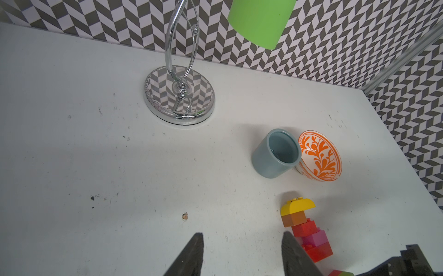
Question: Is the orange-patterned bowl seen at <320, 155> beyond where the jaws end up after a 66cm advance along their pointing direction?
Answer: No.

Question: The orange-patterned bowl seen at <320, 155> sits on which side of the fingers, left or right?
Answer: right

